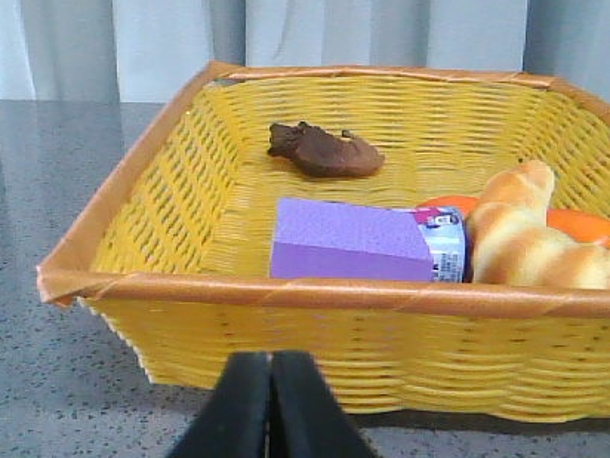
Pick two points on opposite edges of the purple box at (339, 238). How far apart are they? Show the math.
Physical size: about 5.9 cm
Edge pixels: (273, 237), (424, 240)
Size in pixels = sqrt((424 - 273)^2 + (240 - 237)^2) = 151 px
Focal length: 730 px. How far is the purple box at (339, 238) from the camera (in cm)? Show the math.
Depth = focal length * physical size / size in pixels = 730 * 5.9 / 151 = 28.5 cm
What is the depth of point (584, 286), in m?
0.287
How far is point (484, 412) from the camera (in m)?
0.278
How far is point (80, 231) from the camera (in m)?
0.273
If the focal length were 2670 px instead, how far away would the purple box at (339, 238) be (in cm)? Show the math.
Depth = focal length * physical size / size in pixels = 2670 * 5.9 / 151 = 104.3 cm
